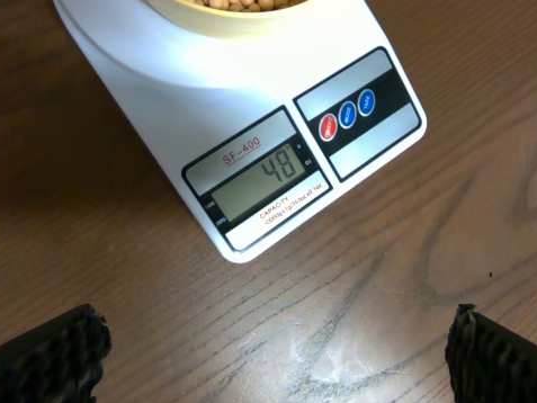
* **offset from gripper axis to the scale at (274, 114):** left by 0.003 m, up by 0.028 m
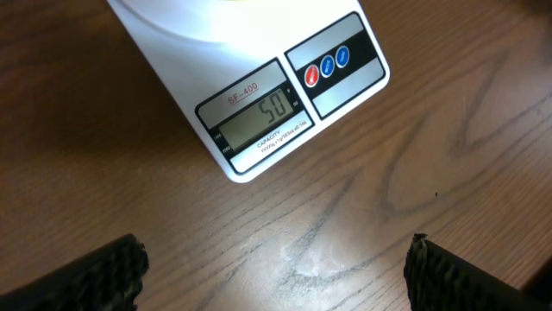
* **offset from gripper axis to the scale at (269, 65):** left by 0.006 m, up by 0.044 m
